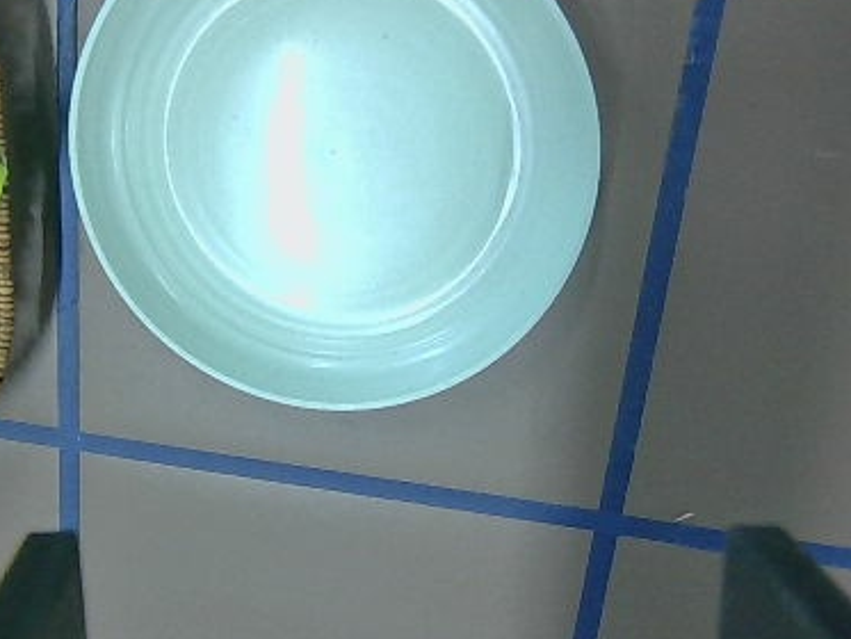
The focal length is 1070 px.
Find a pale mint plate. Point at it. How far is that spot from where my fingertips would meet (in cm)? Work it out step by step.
Where the fingertips would meet: pixel (399, 550), depth ≈ 15.9 cm
Pale mint plate: pixel (334, 128), depth ≈ 40.4 cm
Ahead = object depth - fingertip depth = 40.4 - 15.9 = 24.5 cm
Right of the fingertips ≈ -0.7 cm
Down from the fingertips ≈ -10.0 cm
Distance = √(ahead² + right² + down²) = √(24.5² + (-0.7)² + (-10.0)²) = 26.5 cm
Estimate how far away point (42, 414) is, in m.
0.476
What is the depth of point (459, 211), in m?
0.405
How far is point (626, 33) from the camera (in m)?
0.382
